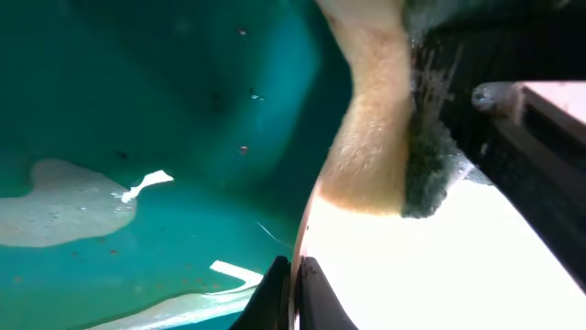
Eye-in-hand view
[INFO] the point at 160,65 depth (from camera) (mm): 70
[INFO] the point at 440,265 camera distance (mm): 131
[INFO] viewer distance to the tray floor at 74,202 (mm): 83
[INFO] direct distance the point at 341,257–the point at 223,102 (mm): 73
